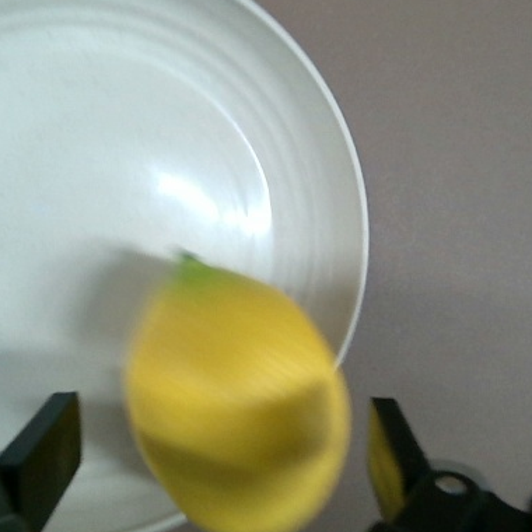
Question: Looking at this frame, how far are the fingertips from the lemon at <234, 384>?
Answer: I'd put it at 3.2cm.

